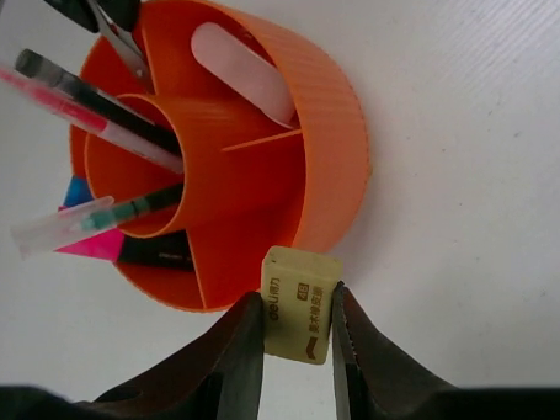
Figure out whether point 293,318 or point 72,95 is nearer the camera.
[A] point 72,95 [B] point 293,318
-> [B] point 293,318
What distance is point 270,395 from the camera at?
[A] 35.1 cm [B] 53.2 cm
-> [A] 35.1 cm
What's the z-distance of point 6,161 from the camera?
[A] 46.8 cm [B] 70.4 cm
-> [A] 46.8 cm
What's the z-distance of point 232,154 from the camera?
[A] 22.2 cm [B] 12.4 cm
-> [A] 22.2 cm
